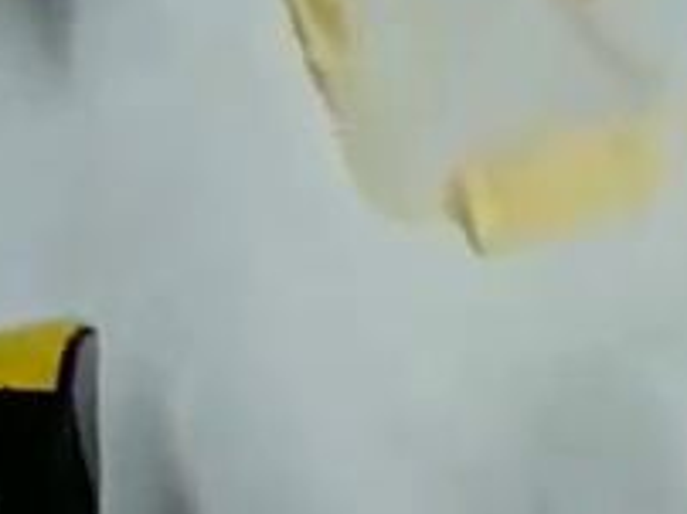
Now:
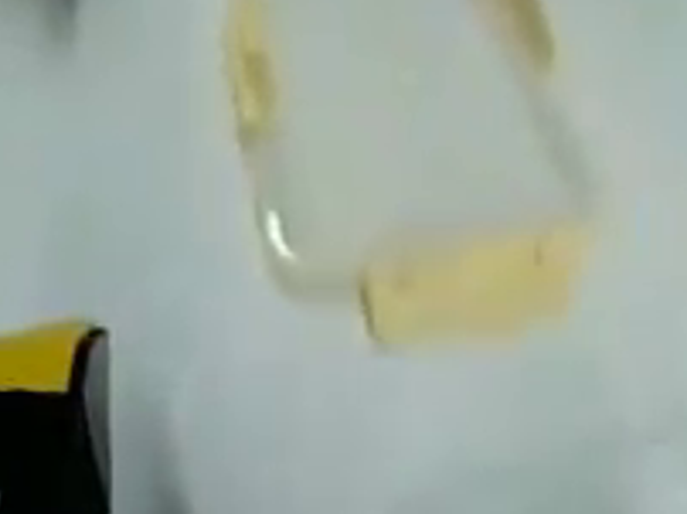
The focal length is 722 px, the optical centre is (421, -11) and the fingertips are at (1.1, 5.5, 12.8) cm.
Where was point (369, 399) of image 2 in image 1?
[478, 299]
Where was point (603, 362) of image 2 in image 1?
out of view
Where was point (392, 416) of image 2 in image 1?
[503, 313]
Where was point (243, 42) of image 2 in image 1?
out of view
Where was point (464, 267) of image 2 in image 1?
[551, 167]
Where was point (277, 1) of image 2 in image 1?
out of view
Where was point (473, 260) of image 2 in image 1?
[560, 161]
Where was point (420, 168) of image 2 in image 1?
[491, 87]
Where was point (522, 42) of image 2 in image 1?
out of view
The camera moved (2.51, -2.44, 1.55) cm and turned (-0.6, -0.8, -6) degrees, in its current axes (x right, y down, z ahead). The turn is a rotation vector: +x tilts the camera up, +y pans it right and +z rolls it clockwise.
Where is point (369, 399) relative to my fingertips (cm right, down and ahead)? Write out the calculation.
Same point in image 1: (478, 299)
Lens distortion: too large to triangulate
Depth by eye ≈ 17.0 cm
Right of the camera ≈ -1.4 cm
Down from the camera ≈ 11.0 cm
From the fingertips = (right, down, depth) - fingertips = (-1.4, 11.0, 17.0) - (1.1, 5.5, 12.8) = (-2.5, 5.5, 4.2) cm
Between the fingers? no
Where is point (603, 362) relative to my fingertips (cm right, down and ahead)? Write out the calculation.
Same point in image 1: out of view, so can't triangulate
Depth by eye ≈ 18.5 cm
Right of the camera ≈ 5.3 cm
Down from the camera ≈ 10.9 cm
From the fingertips = (right, down, depth) - fingertips = (5.3, 10.9, 18.5) - (1.1, 5.5, 12.8) = (4.2, 5.4, 5.7) cm
Between the fingers? no
